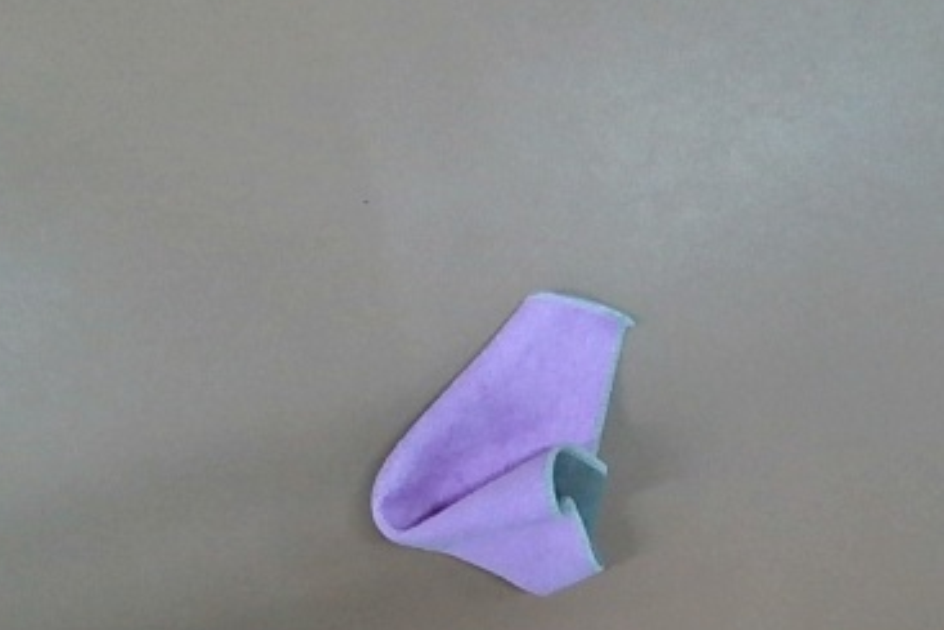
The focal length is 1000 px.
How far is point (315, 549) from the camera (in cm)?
58.1
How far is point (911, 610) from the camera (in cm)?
57.7
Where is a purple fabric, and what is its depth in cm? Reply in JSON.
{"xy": [492, 482], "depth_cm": 52.0}
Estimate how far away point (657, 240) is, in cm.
55.0
